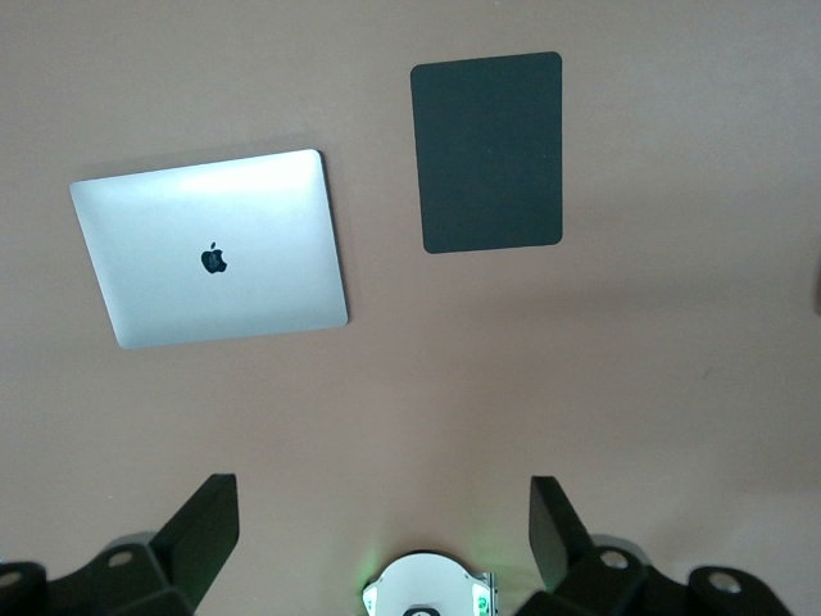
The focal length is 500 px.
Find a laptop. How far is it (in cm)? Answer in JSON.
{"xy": [214, 250], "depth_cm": 60.1}
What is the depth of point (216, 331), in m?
0.633
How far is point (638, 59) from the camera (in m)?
0.531
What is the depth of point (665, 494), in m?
0.690
